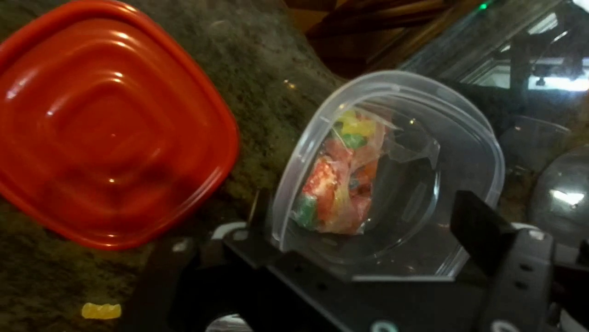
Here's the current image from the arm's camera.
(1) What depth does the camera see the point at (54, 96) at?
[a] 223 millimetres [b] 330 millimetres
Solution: [a] 223 millimetres
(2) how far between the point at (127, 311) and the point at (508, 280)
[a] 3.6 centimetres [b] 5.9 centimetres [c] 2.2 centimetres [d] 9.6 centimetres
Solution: [d] 9.6 centimetres
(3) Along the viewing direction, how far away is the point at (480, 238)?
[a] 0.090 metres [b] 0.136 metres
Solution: [b] 0.136 metres
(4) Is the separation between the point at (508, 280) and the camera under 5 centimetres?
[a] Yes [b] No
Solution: [b] No
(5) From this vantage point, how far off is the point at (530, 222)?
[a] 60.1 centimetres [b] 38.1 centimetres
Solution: [b] 38.1 centimetres
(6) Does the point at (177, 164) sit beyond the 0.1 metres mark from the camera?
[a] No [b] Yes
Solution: [b] Yes
